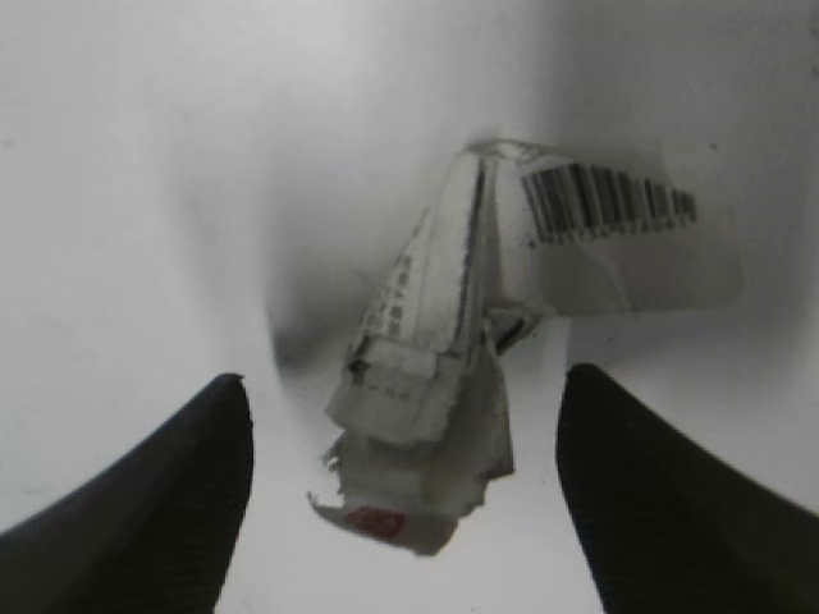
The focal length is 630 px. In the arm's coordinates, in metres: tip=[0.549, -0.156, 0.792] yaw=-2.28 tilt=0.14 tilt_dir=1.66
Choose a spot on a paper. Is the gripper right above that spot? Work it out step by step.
Paper: at (535, 236)
Spot straight below the gripper: (406, 415)
Gap right in the image ≈ 0.024 m
Gap up in the image ≈ 0.029 m
Image right, in the arm's axes = (cos(yaw), sin(yaw)) = (cos(-2.28), sin(-2.28)) = (-0.651, -0.759)
Image up, in the arm's axes = (-sin(yaw), cos(yaw)) = (0.759, -0.651)
Move = gap right * image right + gap up * image up = 0.024 * (-0.651, -0.759) + 0.029 * (0.759, -0.651) = (0.006, -0.037) m
Goal = tip + move = (0.549, -0.156) + (0.006, -0.037) = (0.555, -0.193) m
Length of the move = sqrt(0.006^2 + (-0.037)^2) = 0.037 m
Lined up (within 0.02 m)? 0.037 >= 0.02, so no
